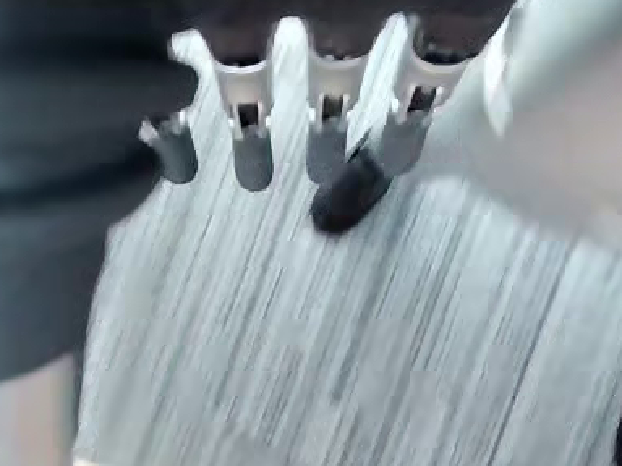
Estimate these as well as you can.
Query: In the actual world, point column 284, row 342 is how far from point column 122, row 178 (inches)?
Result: That's roughly 23.5in.
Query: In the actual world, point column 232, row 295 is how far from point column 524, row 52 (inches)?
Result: That's roughly 19.0in.
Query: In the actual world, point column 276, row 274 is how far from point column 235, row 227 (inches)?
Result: That's roughly 3.2in.
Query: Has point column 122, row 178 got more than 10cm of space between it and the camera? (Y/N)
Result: N
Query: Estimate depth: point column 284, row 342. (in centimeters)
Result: Estimated at 63.9cm.
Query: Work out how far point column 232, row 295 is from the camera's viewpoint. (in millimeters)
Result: Roughly 653mm.
